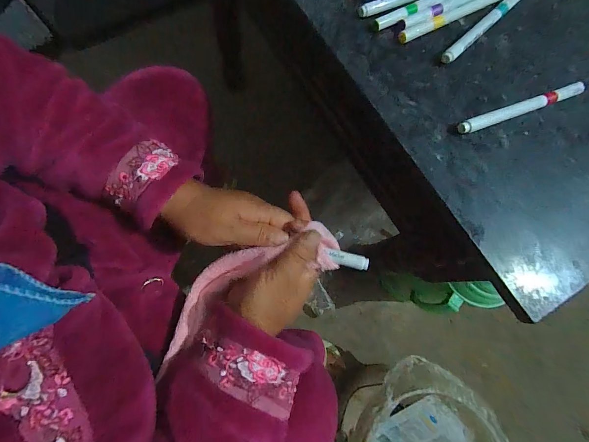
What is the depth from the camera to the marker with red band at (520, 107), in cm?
28.2
